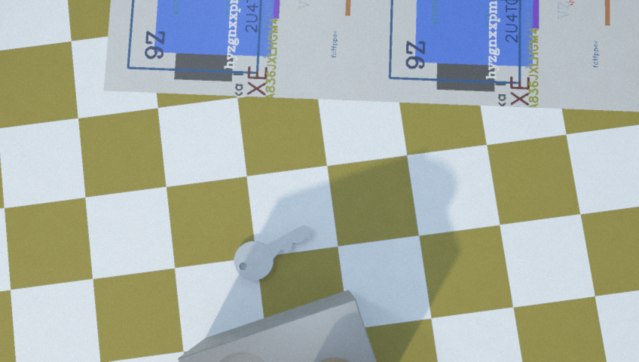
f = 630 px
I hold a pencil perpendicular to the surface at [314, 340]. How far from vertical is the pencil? 0°
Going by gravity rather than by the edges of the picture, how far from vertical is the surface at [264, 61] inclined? 90°
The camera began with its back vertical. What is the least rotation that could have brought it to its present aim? 84°
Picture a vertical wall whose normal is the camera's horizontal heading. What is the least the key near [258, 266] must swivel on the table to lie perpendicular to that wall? 54°
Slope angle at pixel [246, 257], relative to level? 0°
